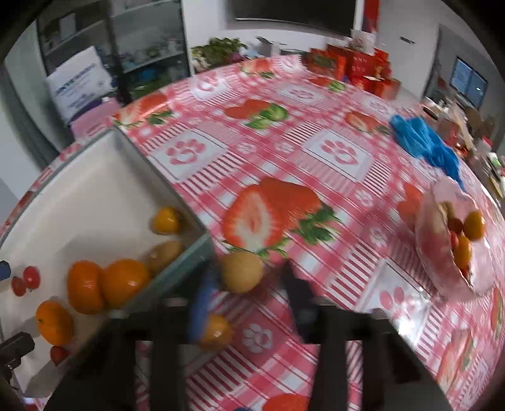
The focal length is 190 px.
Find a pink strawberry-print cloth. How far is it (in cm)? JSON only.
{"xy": [211, 154], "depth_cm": 19.7}
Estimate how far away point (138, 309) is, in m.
0.09
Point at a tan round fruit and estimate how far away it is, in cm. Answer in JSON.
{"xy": [242, 267], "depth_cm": 11.0}
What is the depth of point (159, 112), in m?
0.24
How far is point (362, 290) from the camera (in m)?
0.12
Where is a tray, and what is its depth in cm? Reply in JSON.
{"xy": [95, 209], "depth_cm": 15.7}
